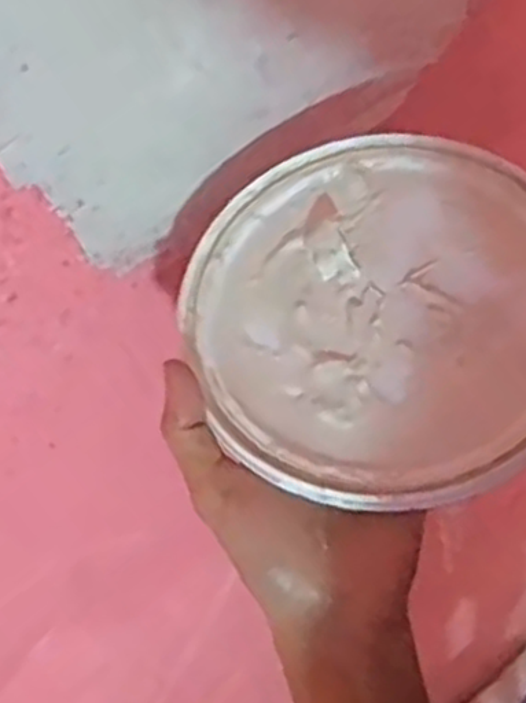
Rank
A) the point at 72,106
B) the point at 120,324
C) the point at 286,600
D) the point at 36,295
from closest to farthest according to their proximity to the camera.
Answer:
1. the point at 286,600
2. the point at 72,106
3. the point at 36,295
4. the point at 120,324

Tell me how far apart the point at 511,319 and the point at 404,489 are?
90 millimetres

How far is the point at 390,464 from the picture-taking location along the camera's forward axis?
1.186ft

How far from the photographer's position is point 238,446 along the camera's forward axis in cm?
37.4

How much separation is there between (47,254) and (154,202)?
61 millimetres

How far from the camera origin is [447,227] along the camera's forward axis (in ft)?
1.357

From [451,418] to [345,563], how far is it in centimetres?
7.1

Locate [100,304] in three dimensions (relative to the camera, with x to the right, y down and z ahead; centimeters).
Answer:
(-8.4, -2.5, 48.3)

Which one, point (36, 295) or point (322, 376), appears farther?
point (36, 295)

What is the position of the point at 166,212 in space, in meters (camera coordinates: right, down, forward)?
(-0.049, -0.072, 0.474)

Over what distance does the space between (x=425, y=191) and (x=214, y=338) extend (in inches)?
4.73

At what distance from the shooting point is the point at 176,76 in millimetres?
414

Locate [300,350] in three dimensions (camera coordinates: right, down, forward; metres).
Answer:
(0.016, 0.000, 0.396)

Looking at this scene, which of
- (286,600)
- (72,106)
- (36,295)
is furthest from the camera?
(36,295)

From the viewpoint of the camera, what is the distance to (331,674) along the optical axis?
14.34 inches

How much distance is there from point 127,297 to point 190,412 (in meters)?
0.132

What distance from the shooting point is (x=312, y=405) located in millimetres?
382

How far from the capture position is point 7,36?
0.351 m

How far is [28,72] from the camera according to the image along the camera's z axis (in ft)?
1.199

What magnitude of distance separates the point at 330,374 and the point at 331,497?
55mm

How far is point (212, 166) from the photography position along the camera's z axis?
468 millimetres

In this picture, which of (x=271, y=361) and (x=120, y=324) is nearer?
(x=271, y=361)

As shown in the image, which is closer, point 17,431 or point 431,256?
point 431,256
